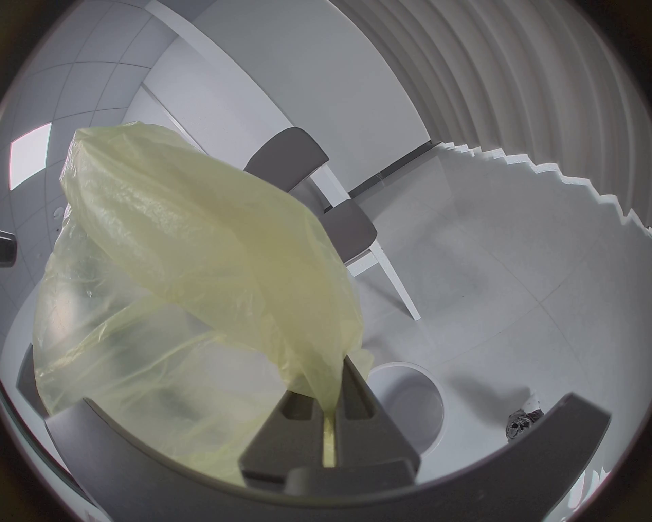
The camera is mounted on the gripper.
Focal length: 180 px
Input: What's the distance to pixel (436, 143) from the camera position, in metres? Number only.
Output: 1.471
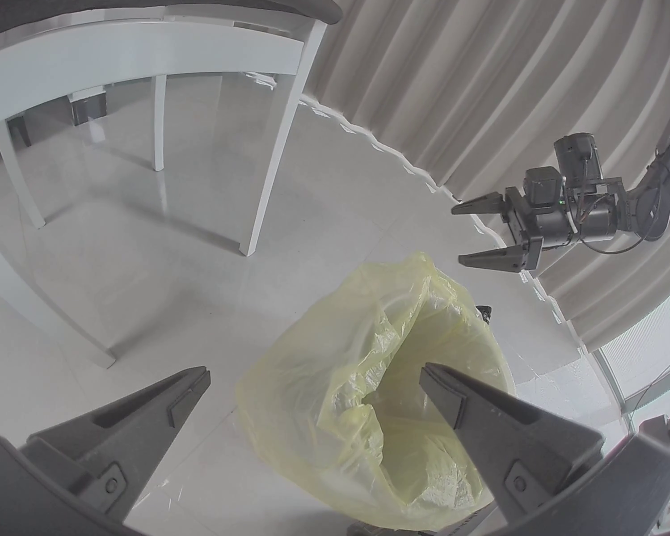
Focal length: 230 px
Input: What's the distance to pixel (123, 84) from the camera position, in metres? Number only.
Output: 0.655
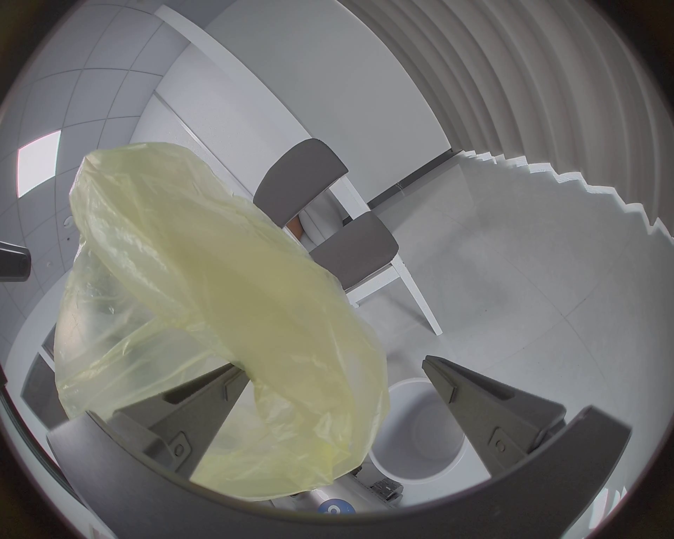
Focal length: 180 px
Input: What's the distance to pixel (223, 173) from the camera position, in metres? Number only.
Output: 1.683
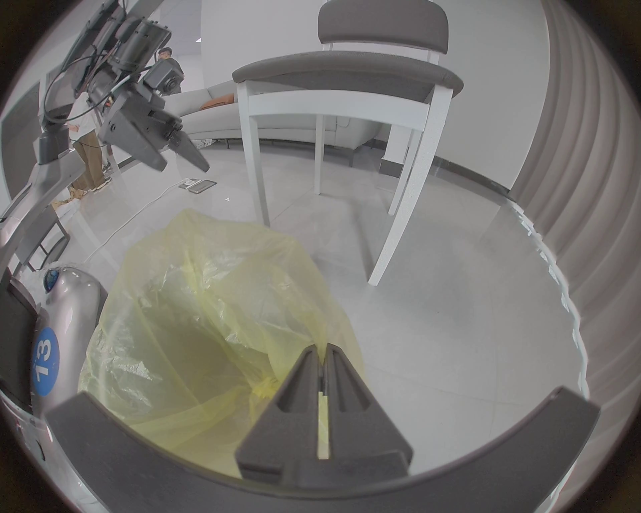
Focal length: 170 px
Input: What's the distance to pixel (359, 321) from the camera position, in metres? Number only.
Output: 0.369
